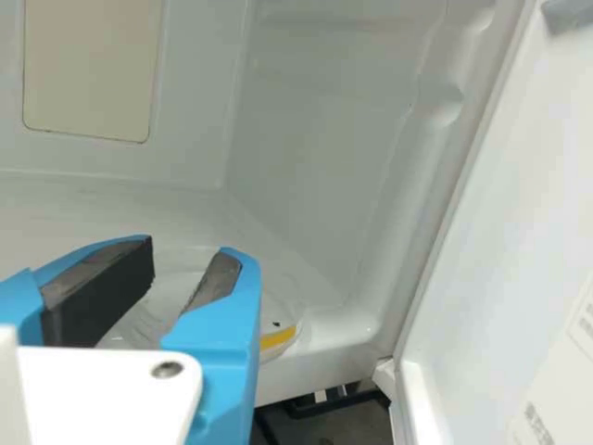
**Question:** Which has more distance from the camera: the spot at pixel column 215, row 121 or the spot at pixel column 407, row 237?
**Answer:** The spot at pixel column 215, row 121

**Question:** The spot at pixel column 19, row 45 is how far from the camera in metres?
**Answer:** 0.333 metres

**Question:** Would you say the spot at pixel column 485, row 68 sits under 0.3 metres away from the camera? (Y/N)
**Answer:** Y

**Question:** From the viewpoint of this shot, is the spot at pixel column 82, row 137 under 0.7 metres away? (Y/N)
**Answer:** Y

